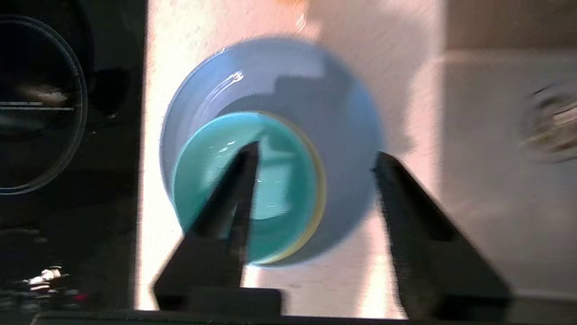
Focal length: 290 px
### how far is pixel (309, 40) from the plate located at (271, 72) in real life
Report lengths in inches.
1.8 inches.

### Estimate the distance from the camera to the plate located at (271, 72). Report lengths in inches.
10.7 inches.

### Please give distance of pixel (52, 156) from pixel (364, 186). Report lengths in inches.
12.3 inches.

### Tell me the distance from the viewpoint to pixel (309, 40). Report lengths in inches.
10.6 inches.

